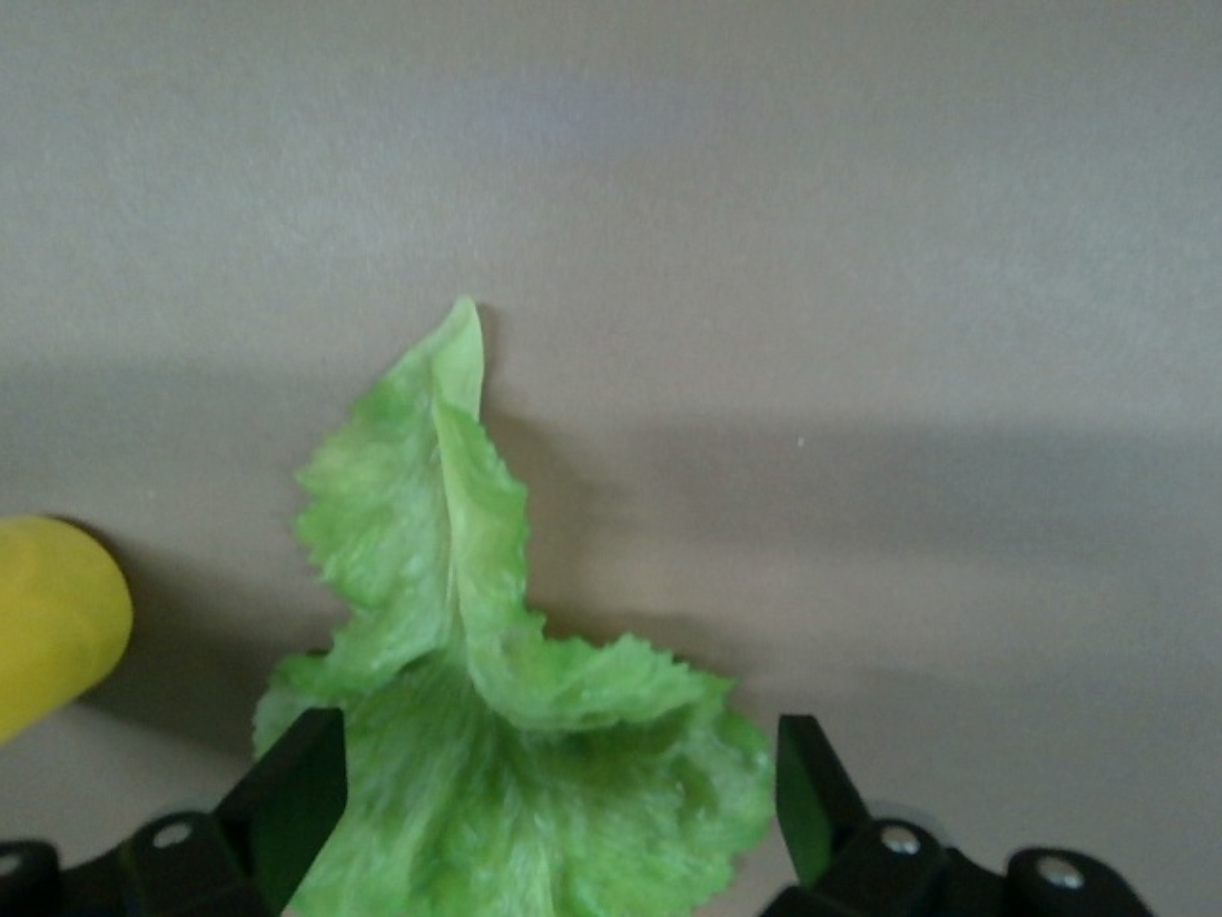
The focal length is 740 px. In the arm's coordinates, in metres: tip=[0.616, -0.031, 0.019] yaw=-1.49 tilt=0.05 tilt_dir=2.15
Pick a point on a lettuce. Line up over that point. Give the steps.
Lettuce: pixel (537, 774)
Going straight down, the gripper lands at: (566, 730)
Offset right in the image: about -0.010 m
Offset up in the image: about -0.021 m
Image right, in the arm's axes = (cos(yaw), sin(yaw)) = (cos(-1.49), sin(-1.49)) = (0.081, -0.997)
Image up, in the arm's axes = (-sin(yaw), cos(yaw)) = (0.997, 0.081)
Move = offset right * image right + offset up * image up = -0.010 * (0.081, -0.997) + (-0.021) * (0.997, 0.081) = (-0.022, 0.008) m
New position = tip + move = (0.616, -0.031) + (-0.022, 0.008) = (0.594, -0.023) m
Length of the move = sqrt((-0.022)^2 + 0.008^2) = 0.023 m
Already lined up (within 0.02 m)? 0.023 >= 0.02, so no
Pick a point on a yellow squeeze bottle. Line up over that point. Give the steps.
Yellow squeeze bottle: pixel (65, 602)
Going straight down, the gripper lands at: (566, 730)
Offset right in the image: about -0.112 m
Offset up in the image: about 0.029 m
Image right, in the arm's axes = (cos(yaw), sin(yaw)) = (cos(-1.49), sin(-1.49)) = (0.081, -0.997)
Image up, in the arm's axes = (-sin(yaw), cos(yaw)) = (0.997, 0.081)
Move = offset right * image right + offset up * image up = -0.112 * (0.081, -0.997) + 0.029 * (0.997, 0.081) = (0.020, 0.114) m
New position = tip + move = (0.616, -0.031) + (0.020, 0.114) = (0.636, 0.083) m
Length of the move = sqrt(0.020^2 + 0.114^2) = 0.116 m
Already lined up (within 0.02 m)? 0.116 >= 0.02, so no
